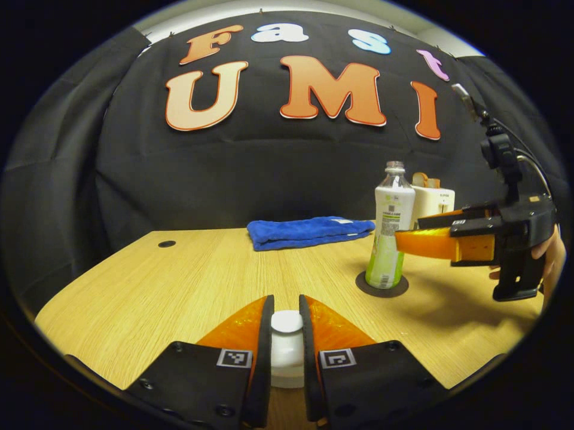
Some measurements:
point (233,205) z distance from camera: 63.5 centimetres.
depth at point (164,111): 50.3 centimetres.
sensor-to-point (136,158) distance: 52.7 centimetres.
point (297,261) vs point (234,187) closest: Point (297,261).
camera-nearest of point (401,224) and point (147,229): Point (401,224).
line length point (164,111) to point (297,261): 74.0 centimetres.
